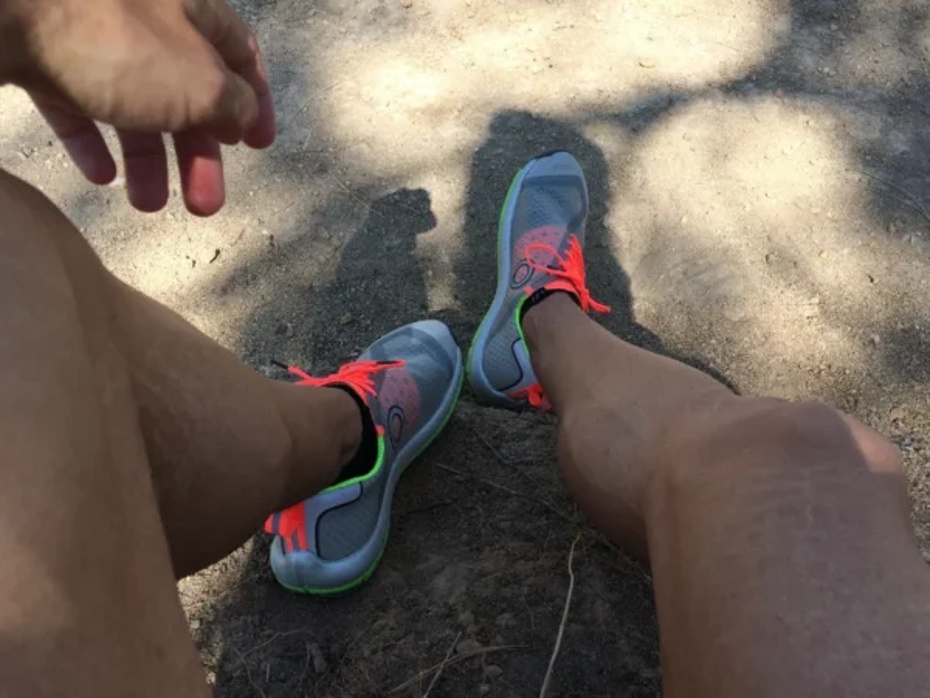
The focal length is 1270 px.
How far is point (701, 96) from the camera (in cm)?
128.1
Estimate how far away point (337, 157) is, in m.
1.287
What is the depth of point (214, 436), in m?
0.796
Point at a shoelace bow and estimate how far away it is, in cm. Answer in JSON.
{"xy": [349, 376], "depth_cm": 106.3}
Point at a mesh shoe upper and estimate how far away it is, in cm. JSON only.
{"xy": [365, 501], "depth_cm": 102.8}
